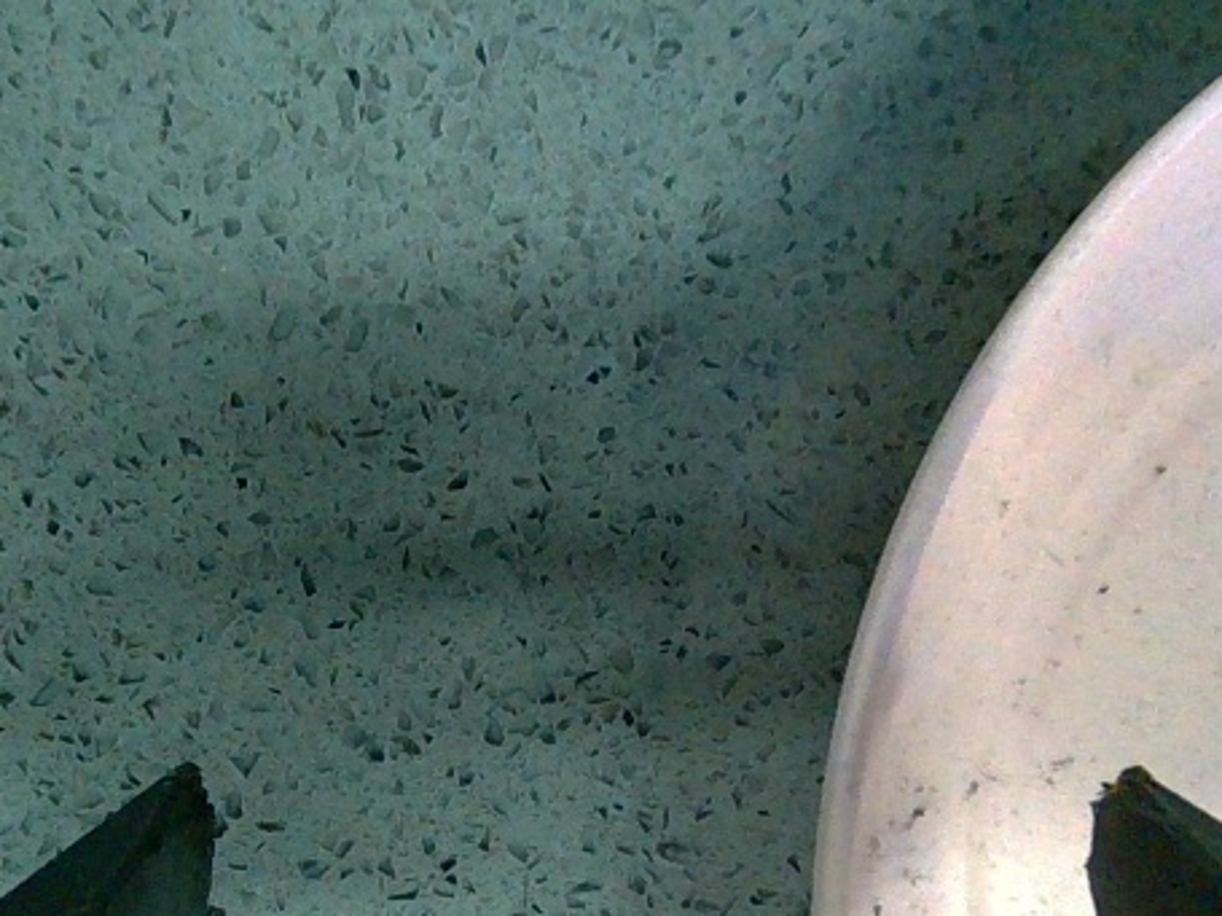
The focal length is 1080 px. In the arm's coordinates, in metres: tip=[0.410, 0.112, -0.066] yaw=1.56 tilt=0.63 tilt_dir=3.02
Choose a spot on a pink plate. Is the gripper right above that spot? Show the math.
Pink plate: at (1145, 592)
Where the gripper would land: (604, 783)
Offset right in the picture ~ 0.069 m
Offset up in the picture ~ 0.025 m
Picture right, in the arm's axes = (cos(yaw), sin(yaw)) = (cos(1.56), sin(1.56)) = (0.011, 1.000)
Picture up, in the arm's axes = (-sin(yaw), cos(yaw)) = (-1.000, 0.011)
Move = offset right * picture right + offset up * picture up = 0.069 * (0.011, 1.000) + 0.025 * (-1.000, 0.011) = (-0.024, 0.069) m
Target = tip + move = (0.410, 0.112) + (-0.024, 0.069) = (0.386, 0.181) m
Distance to move = sqrt((-0.024)**2 + 0.069**2) = 0.073 m
Lined up (within 0.02 m)? 0.073 >= 0.02, so no
